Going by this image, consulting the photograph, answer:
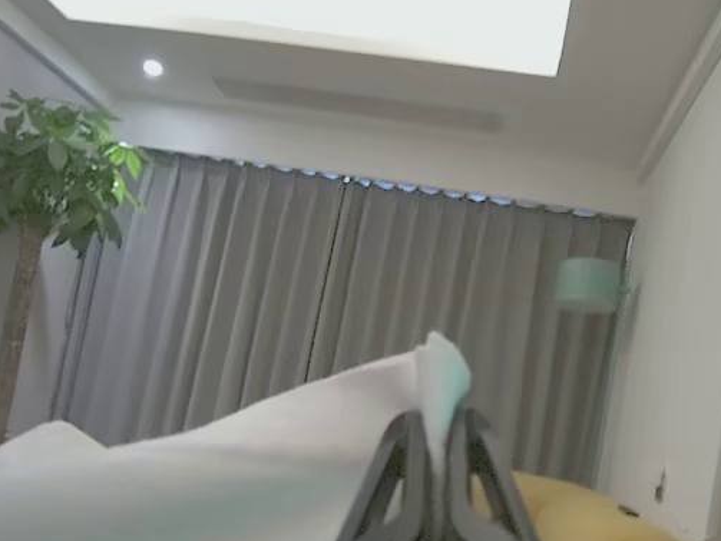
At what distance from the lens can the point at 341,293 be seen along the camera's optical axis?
12.637ft

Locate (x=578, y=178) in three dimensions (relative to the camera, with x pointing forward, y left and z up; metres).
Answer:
(3.722, -1.144, 0.478)

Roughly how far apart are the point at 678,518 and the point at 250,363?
2.530 meters

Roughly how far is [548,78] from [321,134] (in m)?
1.370

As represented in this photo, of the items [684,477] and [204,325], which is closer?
[684,477]

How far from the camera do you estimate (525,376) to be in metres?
3.596

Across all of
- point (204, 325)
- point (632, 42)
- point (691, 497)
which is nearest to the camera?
point (691, 497)

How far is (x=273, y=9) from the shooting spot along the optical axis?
122.60 inches

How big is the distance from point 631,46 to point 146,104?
266.8 cm

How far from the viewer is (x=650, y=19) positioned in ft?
8.251

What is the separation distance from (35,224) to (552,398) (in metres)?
2.619

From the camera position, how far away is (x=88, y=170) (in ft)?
11.244

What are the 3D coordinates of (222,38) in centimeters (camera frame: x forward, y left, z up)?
(345.8, 61.2, 103.5)

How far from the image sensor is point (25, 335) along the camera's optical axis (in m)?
3.492

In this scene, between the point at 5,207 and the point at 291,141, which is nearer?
the point at 5,207

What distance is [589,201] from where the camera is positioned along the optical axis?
3.685 m

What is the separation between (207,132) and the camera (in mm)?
4118

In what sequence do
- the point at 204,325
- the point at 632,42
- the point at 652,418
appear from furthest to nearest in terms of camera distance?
the point at 204,325 → the point at 632,42 → the point at 652,418

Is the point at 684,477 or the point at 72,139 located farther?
the point at 72,139

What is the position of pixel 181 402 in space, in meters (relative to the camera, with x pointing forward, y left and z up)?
(3.857, 0.962, -0.718)

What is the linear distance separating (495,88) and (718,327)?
178.9 centimetres

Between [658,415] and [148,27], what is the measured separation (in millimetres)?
2801

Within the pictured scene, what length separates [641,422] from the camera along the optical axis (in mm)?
2528
